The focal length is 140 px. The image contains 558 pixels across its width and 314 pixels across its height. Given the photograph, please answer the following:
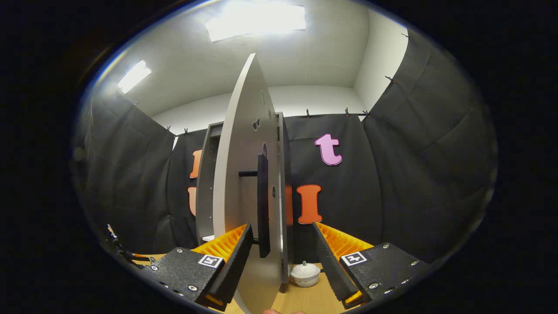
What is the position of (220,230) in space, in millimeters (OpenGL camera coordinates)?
(-52, -69, -101)

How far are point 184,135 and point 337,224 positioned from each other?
1.024m

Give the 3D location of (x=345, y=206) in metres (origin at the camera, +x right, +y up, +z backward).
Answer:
(0.289, -0.231, -0.543)

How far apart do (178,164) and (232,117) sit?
0.751 m

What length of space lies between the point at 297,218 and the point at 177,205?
642 millimetres

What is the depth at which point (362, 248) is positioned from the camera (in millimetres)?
69

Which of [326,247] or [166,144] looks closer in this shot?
[326,247]

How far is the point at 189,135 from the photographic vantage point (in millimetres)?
743

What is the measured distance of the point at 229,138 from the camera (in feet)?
0.448

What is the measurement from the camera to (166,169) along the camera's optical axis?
64.7 centimetres

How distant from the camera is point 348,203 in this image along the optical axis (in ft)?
1.786

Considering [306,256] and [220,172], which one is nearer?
[220,172]

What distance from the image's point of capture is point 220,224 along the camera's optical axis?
0.338 ft

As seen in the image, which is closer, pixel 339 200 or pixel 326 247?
pixel 326 247

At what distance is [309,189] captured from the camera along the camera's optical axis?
581 mm

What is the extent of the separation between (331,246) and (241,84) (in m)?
0.237

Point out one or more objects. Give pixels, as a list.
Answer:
- handle [263, 205]

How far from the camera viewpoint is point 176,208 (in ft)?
1.885
